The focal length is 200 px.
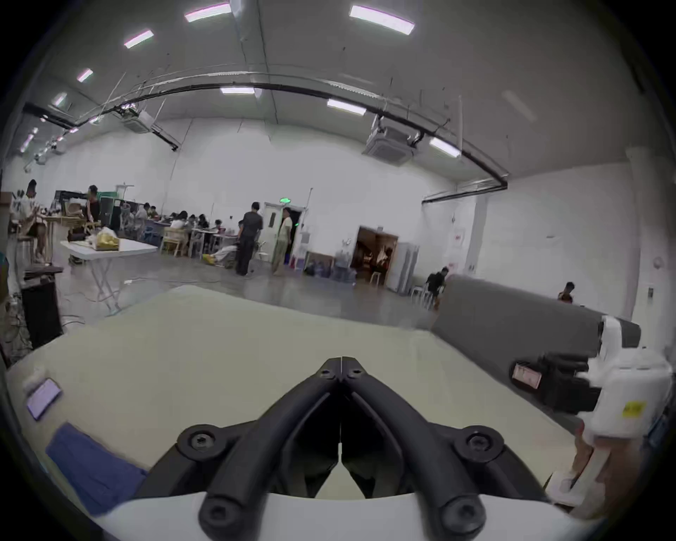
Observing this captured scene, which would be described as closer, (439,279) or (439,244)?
(439,279)

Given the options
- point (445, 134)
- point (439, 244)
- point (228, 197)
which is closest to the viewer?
point (445, 134)

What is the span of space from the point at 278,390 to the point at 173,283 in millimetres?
2893

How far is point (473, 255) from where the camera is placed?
6.715m

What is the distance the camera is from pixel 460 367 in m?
0.923

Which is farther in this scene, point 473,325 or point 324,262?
point 324,262

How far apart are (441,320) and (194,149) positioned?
926.9cm

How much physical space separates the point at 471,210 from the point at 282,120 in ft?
26.445

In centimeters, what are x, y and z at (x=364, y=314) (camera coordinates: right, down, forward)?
(47.7, 80.6, 364.1)

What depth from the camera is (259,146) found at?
239.92 inches

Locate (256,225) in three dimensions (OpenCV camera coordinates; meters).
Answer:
(-1.877, -1.051, 4.252)

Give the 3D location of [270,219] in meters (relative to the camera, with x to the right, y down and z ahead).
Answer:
(-2.392, -1.813, 6.622)

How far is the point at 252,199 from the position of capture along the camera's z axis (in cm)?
638.0

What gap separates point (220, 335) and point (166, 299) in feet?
1.625

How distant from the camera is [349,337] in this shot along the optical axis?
1124 mm

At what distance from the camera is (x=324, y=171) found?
665.3 centimetres

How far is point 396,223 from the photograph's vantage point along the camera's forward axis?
7.361 meters

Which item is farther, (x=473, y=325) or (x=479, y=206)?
(x=479, y=206)

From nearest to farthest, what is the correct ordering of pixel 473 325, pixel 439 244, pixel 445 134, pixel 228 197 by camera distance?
pixel 473 325 < pixel 445 134 < pixel 228 197 < pixel 439 244

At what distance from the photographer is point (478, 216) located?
21.437 feet

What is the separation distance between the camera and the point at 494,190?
4.123m

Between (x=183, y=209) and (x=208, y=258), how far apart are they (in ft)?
12.842

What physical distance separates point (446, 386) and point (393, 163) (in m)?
4.666
